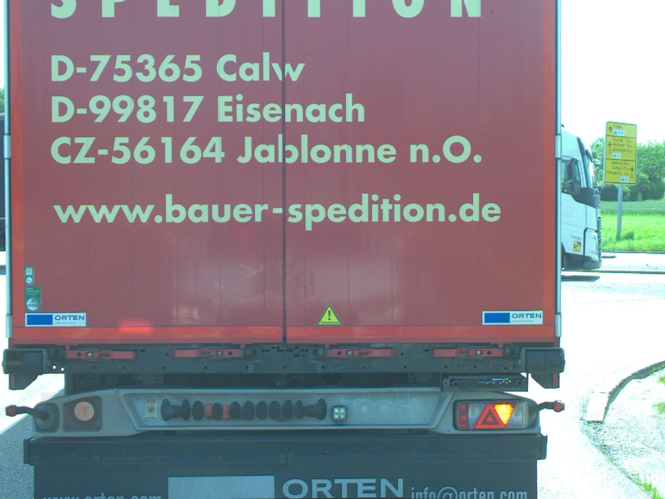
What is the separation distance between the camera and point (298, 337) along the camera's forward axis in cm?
646

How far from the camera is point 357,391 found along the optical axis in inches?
342

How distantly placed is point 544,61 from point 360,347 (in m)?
1.54

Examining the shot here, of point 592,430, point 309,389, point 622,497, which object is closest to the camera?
point 622,497

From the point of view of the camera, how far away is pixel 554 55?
644 centimetres

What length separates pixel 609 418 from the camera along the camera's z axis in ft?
35.6

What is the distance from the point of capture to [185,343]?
6.45 m

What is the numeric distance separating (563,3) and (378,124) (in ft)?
3.30

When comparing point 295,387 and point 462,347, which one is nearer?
point 462,347

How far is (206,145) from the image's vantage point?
646 centimetres

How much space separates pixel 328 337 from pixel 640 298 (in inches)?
820

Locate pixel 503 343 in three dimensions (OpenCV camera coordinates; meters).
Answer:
(0.78, 0.43, 6.51)

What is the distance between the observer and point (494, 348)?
6.58 meters

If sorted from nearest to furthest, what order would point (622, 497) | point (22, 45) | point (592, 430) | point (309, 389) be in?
point (22, 45) < point (622, 497) < point (309, 389) < point (592, 430)

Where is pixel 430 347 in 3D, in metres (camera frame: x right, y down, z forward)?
(0.45, 0.44, 6.50)

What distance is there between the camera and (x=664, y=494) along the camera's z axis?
8.32 meters

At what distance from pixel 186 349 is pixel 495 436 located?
58.8 inches

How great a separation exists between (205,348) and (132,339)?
0.34 meters

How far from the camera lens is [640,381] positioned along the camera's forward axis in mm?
12919

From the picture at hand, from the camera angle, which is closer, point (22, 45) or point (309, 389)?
point (22, 45)

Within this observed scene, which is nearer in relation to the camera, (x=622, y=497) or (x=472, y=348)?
(x=472, y=348)

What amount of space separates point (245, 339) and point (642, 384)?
7.39m

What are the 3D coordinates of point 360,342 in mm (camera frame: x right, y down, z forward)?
(125, 417, 6460)
